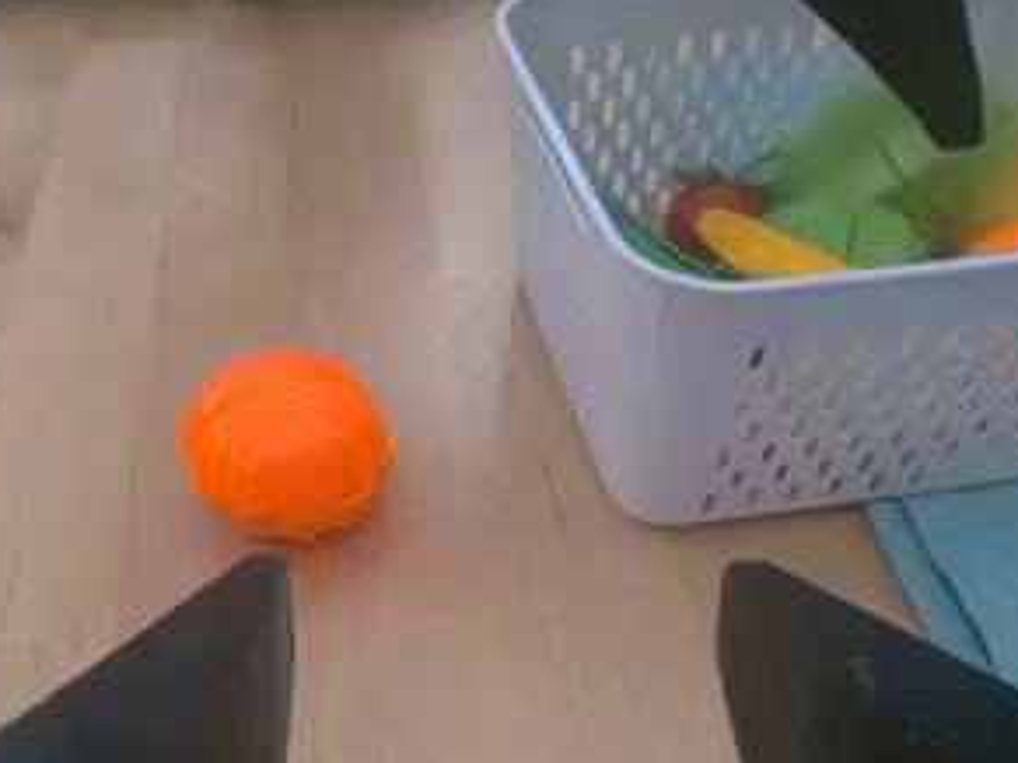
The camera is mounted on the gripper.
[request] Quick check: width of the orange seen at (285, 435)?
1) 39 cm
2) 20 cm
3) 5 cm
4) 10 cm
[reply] 3) 5 cm
